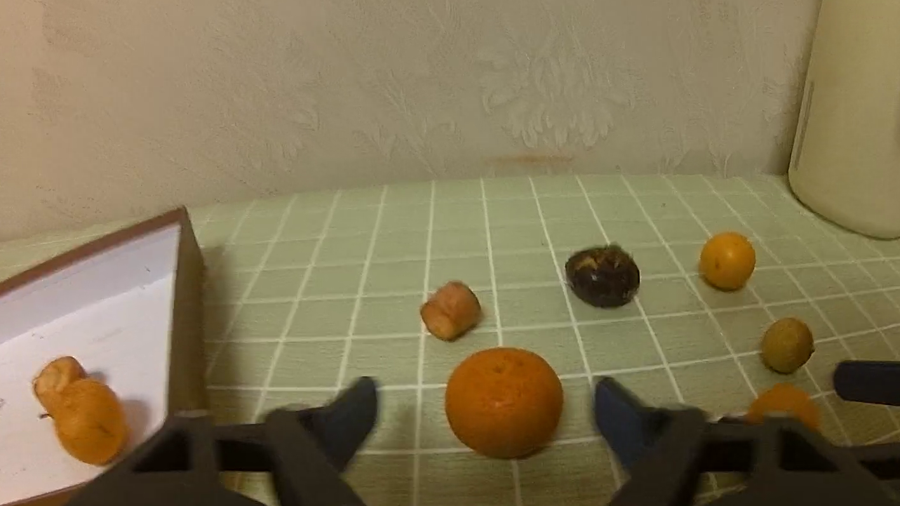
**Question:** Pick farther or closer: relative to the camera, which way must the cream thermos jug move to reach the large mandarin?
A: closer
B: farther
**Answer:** A

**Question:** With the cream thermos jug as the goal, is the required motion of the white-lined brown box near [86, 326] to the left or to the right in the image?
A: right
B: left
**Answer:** A

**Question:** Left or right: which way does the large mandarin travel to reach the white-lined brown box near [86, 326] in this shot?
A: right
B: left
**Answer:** B

